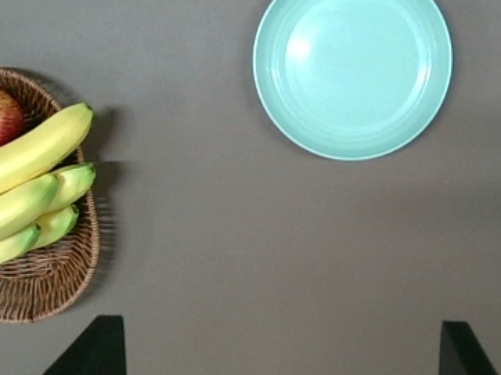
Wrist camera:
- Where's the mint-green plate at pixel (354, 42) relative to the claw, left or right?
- The answer is right.
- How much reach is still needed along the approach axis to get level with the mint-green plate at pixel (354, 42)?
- Roughly 40.0 centimeters ahead of the tips.
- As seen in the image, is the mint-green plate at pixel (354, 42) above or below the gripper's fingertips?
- The mint-green plate at pixel (354, 42) appears above the gripper's fingertips in the image.
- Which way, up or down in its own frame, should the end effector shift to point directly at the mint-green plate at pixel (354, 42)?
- Move the gripper up.
